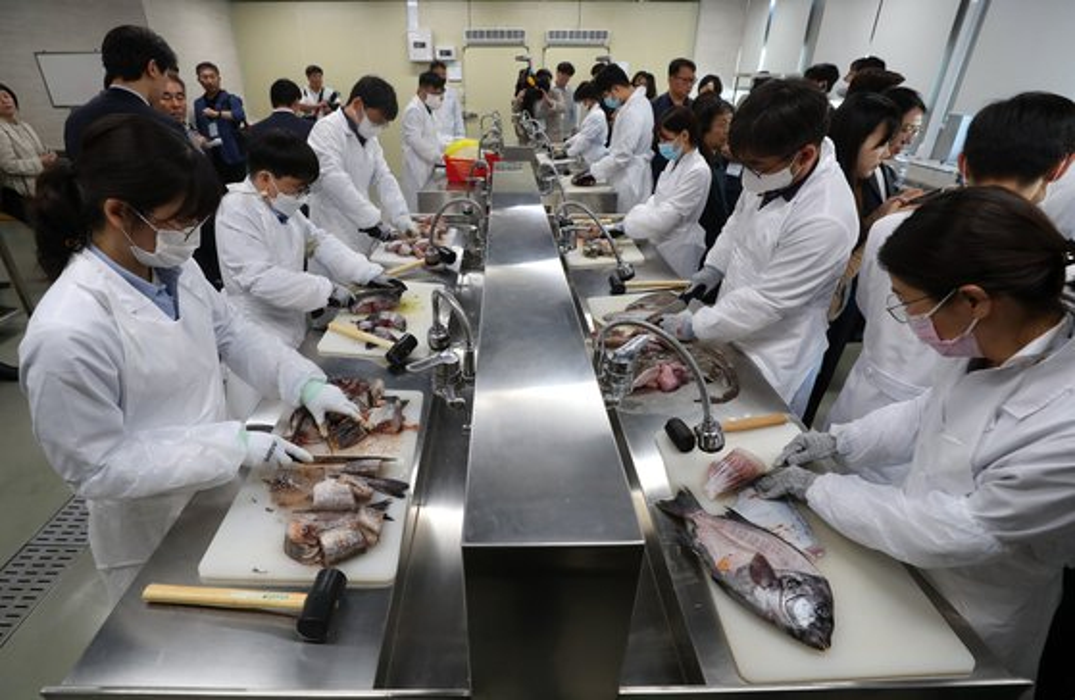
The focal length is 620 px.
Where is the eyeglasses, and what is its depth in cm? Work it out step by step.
Location: (179, 231)
Edge pixels: (131, 210), (197, 229)
Apparent size = sqrt((197 - 131)^2 + (229 - 210)^2) = 69 px
Real size ≈ 13.4 cm
Depth = focal length * real size / apparent size = 620 * 13.4 / 69 = 120.4 cm
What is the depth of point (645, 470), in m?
1.428
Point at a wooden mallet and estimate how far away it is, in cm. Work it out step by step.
Location: (270, 600)
Edge pixels: (143, 593), (335, 604)
Apparent size = sqrt((335 - 143)^2 + (604 - 593)^2) = 192 px
Real size ≈ 31.5 cm
Depth = focal length * real size / apparent size = 620 * 31.5 / 192 = 101.7 cm
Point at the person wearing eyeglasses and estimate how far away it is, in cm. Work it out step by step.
Location: (143, 341)
Edge pixels: (116, 118), (131, 579)
Apparent size = sqrt((131 - 116)^2 + (579 - 118)^2) = 461 px
Real size ≈ 86.3 cm
Depth = focal length * real size / apparent size = 620 * 86.3 / 461 = 116.1 cm
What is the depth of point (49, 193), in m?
1.095
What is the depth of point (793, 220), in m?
1.709
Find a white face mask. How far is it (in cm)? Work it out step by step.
Location: (168, 245)
Edge pixels: (131, 250), (200, 241)
Apparent size = sqrt((200 - 131)^2 + (250 - 241)^2) = 70 px
Real size ≈ 13.7 cm
Depth = focal length * real size / apparent size = 620 * 13.7 / 70 = 121.3 cm
